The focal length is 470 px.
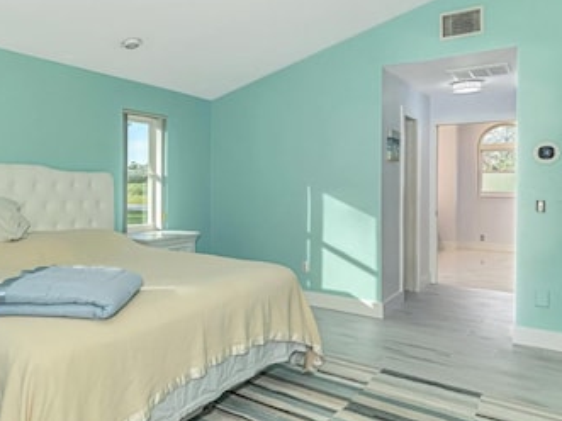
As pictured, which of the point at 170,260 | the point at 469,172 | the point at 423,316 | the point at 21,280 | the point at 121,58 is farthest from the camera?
the point at 469,172

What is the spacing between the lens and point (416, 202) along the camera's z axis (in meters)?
5.85

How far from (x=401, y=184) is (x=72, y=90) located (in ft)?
11.4

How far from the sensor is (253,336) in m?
2.62

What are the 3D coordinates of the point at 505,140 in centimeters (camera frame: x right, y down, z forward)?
(416, -139, 983)

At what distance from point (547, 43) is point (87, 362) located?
159 inches

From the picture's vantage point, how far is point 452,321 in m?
4.72

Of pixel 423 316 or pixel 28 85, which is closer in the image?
pixel 28 85

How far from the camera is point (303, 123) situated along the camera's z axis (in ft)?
16.2

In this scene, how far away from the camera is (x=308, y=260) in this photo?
16.5 feet

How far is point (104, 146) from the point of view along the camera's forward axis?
4.19m

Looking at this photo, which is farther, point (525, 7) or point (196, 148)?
point (196, 148)

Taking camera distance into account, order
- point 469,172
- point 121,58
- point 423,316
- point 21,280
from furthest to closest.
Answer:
point 469,172 → point 423,316 → point 121,58 → point 21,280

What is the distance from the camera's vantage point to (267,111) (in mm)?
5149

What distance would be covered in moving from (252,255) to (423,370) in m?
2.35

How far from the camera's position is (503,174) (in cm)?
976

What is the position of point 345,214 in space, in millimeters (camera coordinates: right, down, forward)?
(587, 28, 4793)

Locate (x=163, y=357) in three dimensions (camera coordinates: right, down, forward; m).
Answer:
(-0.51, 0.62, 1.97)

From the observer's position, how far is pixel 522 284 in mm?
4210

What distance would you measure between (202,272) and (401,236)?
3076 millimetres

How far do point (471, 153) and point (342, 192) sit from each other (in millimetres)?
6026

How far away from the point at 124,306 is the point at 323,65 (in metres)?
3.55

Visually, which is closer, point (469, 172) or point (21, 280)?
point (21, 280)
